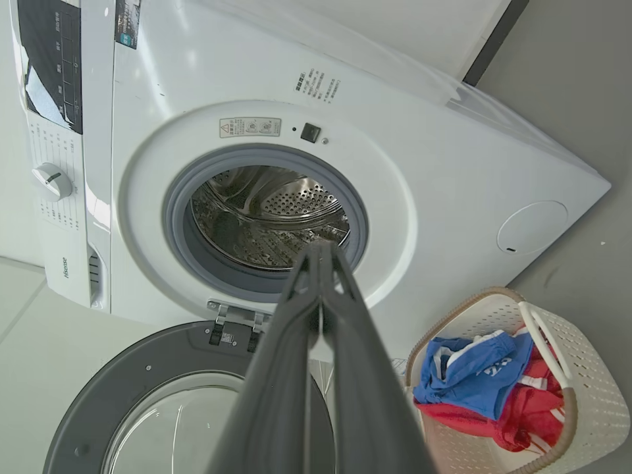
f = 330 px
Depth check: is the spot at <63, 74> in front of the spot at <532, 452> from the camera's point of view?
yes
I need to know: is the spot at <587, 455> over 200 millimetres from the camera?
yes
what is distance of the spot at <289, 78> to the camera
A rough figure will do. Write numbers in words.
three hundred seventy-two millimetres
